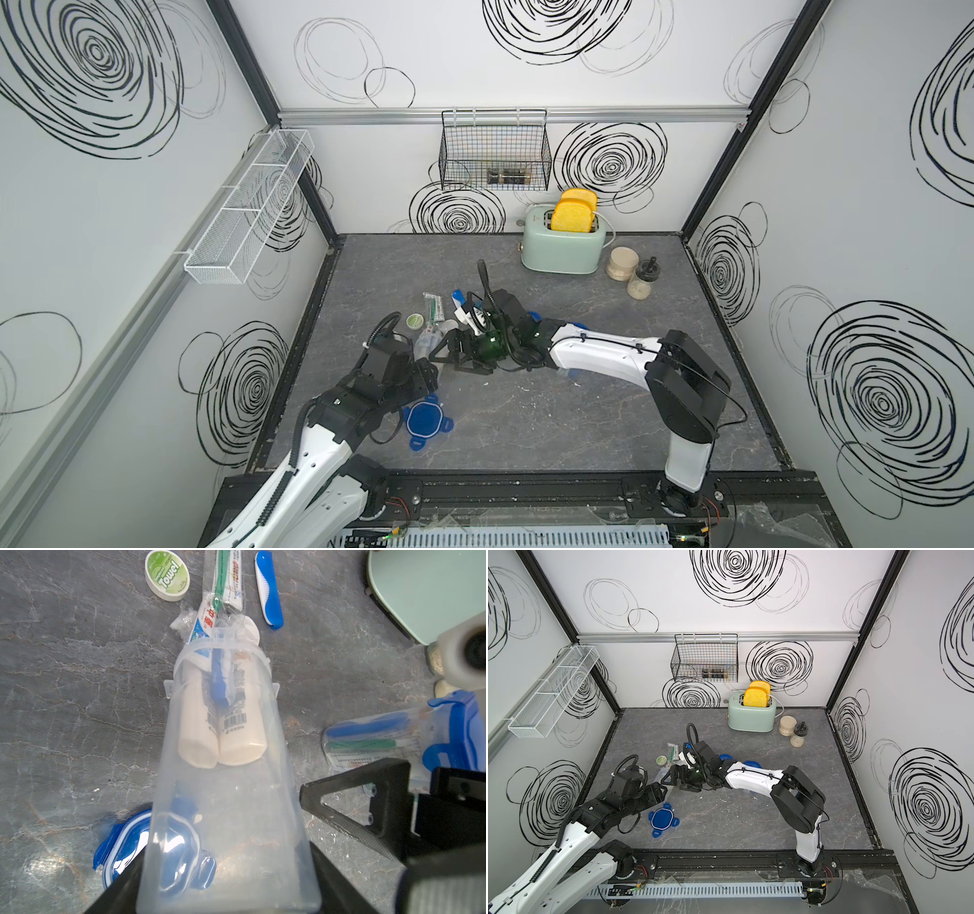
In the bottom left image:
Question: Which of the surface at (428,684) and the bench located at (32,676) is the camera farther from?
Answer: the surface at (428,684)

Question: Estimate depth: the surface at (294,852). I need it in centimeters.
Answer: ~7.1 centimeters

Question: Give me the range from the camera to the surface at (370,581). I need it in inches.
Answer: ~15.2 inches

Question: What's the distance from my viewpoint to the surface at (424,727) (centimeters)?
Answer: ~21.1 centimeters

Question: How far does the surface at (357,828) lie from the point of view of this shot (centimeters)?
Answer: ~15.0 centimeters

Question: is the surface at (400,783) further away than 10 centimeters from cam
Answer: yes

